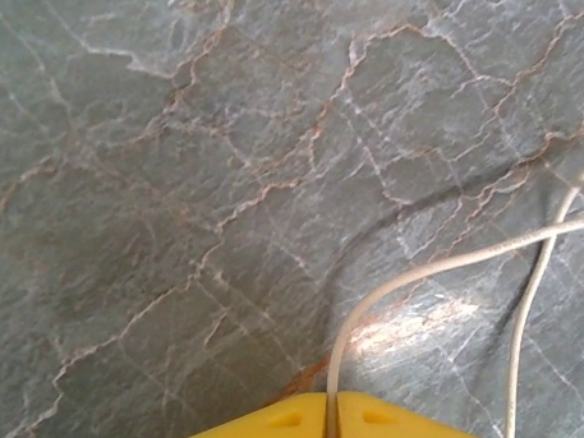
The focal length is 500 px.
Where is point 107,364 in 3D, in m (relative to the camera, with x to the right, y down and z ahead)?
(-0.030, 0.024, 0.083)

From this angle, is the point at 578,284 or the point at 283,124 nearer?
the point at 283,124

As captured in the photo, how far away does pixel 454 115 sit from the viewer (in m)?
0.09

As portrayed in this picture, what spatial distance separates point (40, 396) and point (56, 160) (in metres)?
0.04

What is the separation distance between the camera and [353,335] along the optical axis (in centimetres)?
9.3

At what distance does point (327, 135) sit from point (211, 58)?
0.02 metres

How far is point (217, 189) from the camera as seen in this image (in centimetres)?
8.3

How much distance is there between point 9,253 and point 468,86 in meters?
0.08

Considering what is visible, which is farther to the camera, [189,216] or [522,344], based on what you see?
[522,344]

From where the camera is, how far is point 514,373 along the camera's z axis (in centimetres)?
10.3

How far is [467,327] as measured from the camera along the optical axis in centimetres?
9.9

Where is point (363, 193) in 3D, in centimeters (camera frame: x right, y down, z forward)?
(1.3, -0.5, 8.9)

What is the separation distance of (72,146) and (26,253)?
0.02m

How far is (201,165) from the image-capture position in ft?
0.27

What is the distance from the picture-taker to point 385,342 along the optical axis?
94mm

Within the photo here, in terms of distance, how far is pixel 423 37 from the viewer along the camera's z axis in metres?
0.09

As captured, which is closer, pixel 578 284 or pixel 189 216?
pixel 189 216

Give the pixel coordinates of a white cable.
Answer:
(472, 257)
